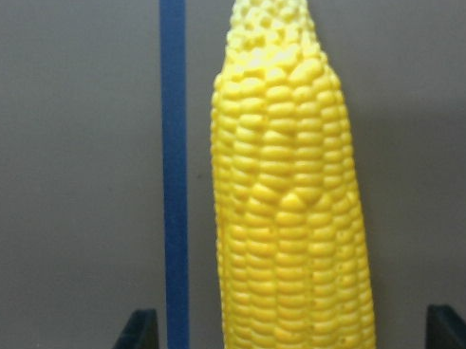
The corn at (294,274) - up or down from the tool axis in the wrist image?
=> Up
